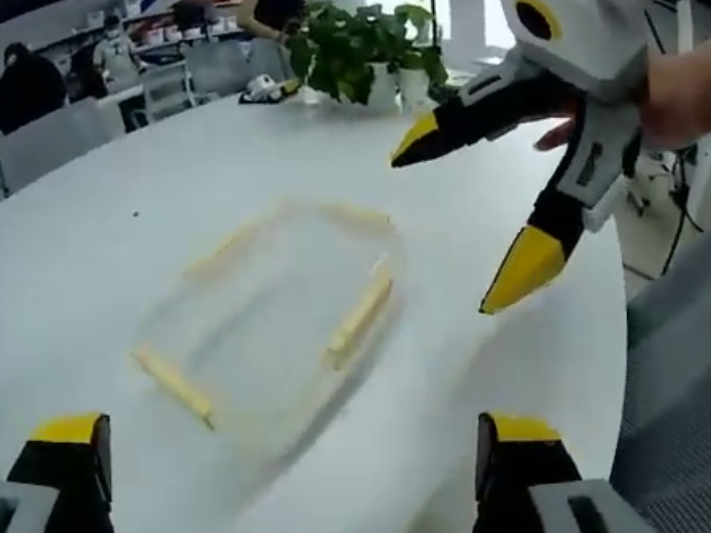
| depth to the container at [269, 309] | 27.1 centimeters |
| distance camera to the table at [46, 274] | 29.8 centimeters |
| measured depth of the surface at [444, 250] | 33.2 centimeters |
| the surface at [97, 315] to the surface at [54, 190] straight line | 56.3 centimeters |
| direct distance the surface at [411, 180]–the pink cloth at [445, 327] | not in the image |
